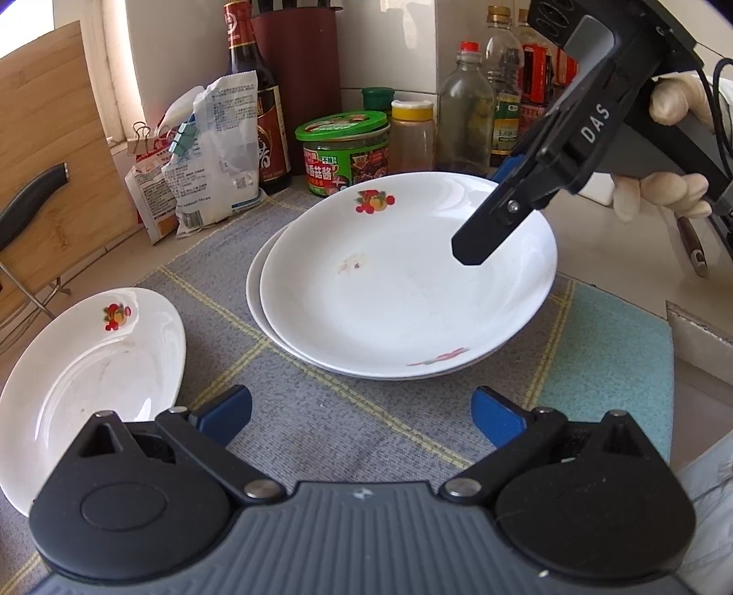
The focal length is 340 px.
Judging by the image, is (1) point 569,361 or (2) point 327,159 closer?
(1) point 569,361

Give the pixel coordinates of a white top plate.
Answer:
(390, 298)

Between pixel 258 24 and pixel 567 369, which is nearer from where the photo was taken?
pixel 567 369

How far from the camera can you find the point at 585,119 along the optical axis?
0.294 feet

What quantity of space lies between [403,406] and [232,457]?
11.9 centimetres

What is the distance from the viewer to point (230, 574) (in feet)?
0.118

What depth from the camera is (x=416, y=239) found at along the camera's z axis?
23.6 centimetres

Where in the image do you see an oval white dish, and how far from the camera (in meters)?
(92,366), 0.189 meters

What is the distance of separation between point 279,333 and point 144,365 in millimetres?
110

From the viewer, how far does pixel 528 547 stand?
0.130 ft

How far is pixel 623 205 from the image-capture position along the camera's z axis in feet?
0.488

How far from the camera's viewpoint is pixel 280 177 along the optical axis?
14.96 inches

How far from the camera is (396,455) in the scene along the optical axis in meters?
0.156

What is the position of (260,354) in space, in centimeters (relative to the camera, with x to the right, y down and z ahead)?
(-6.5, 3.1, 20.3)

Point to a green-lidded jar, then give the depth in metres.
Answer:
(344,151), 0.321 metres

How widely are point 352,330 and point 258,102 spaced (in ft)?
0.919

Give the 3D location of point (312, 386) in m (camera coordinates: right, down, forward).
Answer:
(-0.030, 0.045, 0.187)

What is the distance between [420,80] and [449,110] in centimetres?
6.4

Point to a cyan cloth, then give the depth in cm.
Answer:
[609,357], 18.7 cm

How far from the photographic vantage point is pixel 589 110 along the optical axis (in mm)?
89

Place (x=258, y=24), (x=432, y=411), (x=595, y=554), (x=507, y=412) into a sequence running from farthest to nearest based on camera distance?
1. (x=258, y=24)
2. (x=432, y=411)
3. (x=507, y=412)
4. (x=595, y=554)
